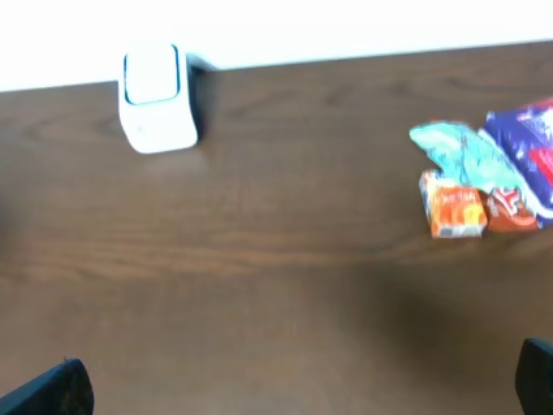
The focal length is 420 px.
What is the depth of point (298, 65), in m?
0.63
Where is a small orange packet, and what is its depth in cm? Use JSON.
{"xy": [456, 214], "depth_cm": 42.7}
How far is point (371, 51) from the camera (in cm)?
61.3
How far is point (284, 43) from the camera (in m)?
0.60
